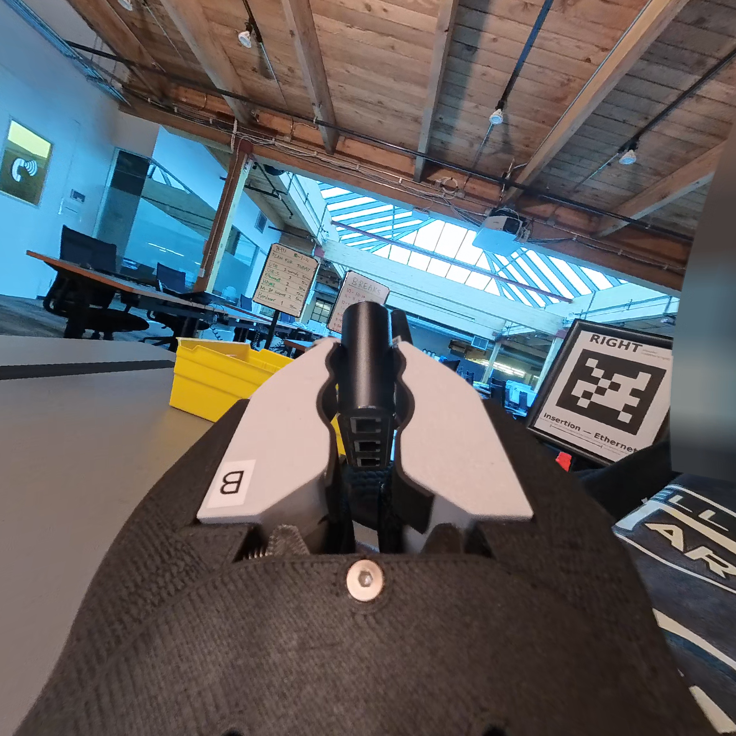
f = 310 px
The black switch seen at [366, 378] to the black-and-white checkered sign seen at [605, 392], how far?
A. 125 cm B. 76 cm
B
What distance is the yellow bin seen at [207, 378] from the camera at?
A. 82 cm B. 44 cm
B
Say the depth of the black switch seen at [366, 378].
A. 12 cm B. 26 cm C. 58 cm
A
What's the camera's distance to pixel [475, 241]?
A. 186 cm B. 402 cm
B
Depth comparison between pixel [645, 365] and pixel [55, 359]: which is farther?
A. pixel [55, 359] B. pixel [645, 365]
B
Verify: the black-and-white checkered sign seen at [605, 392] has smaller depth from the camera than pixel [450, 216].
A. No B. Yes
B
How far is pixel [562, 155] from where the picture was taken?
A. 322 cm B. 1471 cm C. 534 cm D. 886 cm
A
